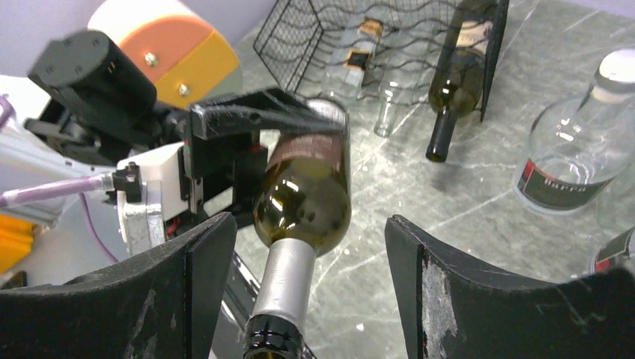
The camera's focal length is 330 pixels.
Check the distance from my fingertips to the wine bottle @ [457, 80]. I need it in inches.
That's about 16.4in.
